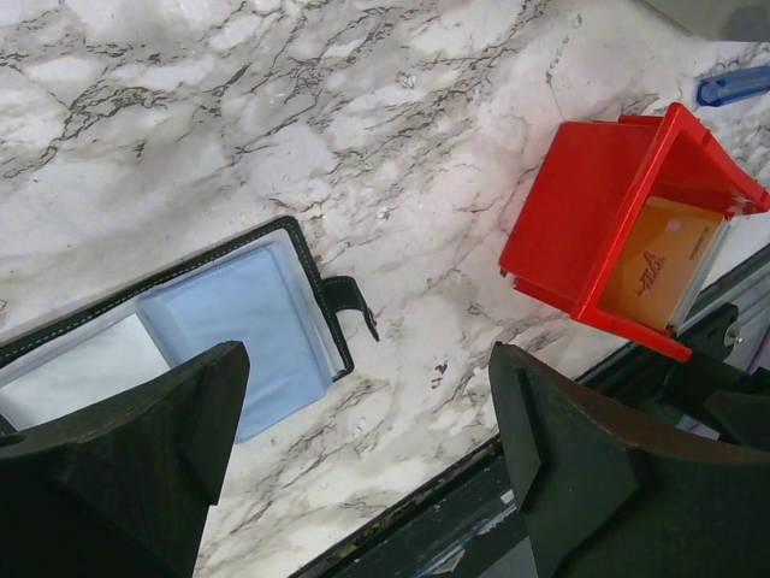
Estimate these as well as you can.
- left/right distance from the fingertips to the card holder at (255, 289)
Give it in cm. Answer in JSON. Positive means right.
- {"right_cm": -5.9}
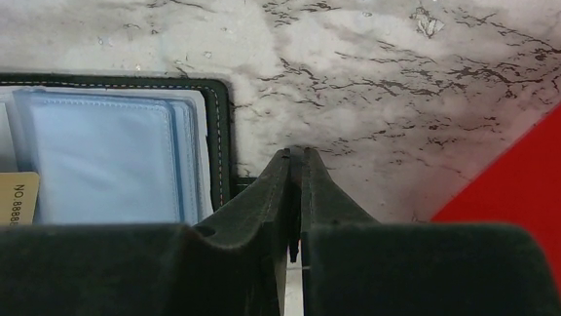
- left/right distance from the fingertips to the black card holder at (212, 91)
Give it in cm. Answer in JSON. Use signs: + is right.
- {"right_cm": -3.2}
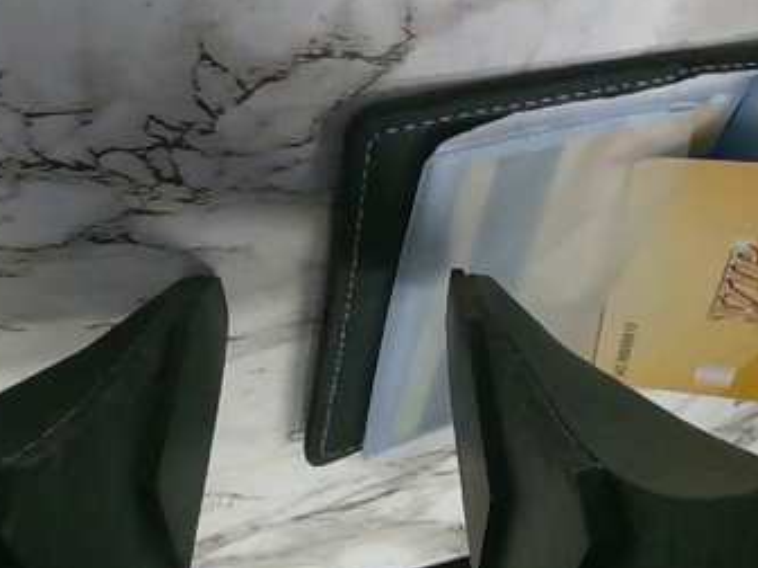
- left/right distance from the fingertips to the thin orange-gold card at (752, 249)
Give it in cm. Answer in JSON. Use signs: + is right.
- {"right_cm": 8.0}
